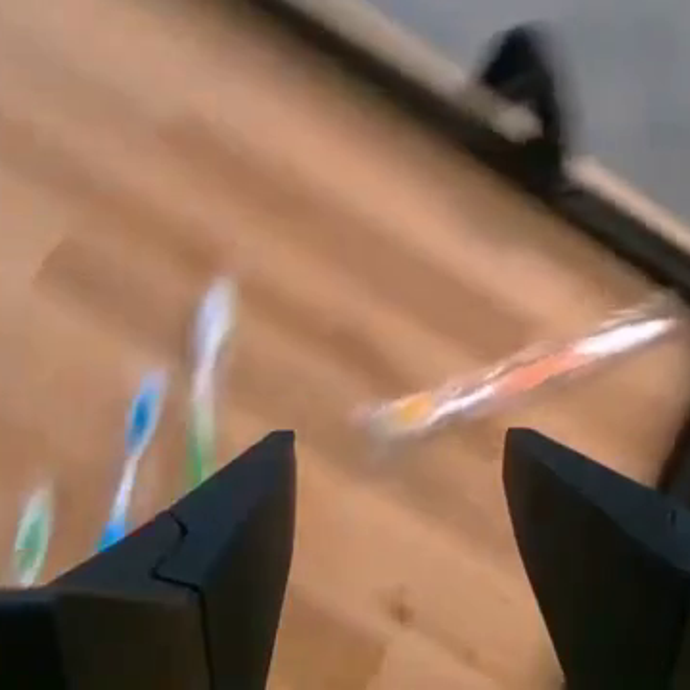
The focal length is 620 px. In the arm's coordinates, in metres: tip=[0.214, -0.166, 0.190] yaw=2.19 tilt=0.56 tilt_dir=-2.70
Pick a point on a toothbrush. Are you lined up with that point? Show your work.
Toothbrush: pixel (150, 395)
Going straight down, the gripper lands at: (329, 459)
Error right in the image ≈ -0.086 m
Error up in the image ≈ 0.029 m
Image right, in the arm's axes = (cos(yaw), sin(yaw)) = (cos(2.19), sin(2.19)) = (-0.580, 0.814)
Image up, in the arm's axes = (-sin(yaw), cos(yaw)) = (-0.814, -0.580)
Move = error right · image right + error up · image up = -0.086 · (-0.580, 0.814) + 0.029 · (-0.814, -0.580) = (0.026, -0.087) m
Target = tip + move = (0.214, -0.166) + (0.026, -0.087) = (0.240, -0.253) m
Distance to move = √(0.026² + (-0.087)²) = 0.091 m
Lined up (within 0.02 m)? 0.091 ≥ 0.02, so no
